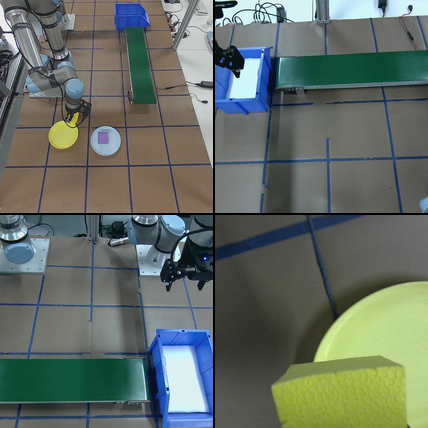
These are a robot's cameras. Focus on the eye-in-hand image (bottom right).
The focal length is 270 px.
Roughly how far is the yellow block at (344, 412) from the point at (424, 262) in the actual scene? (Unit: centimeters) 17.2 cm
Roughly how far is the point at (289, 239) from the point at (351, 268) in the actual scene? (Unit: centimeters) 5.9 cm
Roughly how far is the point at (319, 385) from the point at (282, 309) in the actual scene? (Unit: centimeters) 13.6 cm
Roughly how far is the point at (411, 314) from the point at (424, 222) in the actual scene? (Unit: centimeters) 8.1 cm
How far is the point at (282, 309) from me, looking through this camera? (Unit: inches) 9.8 in
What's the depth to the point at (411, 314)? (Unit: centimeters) 25.7 cm
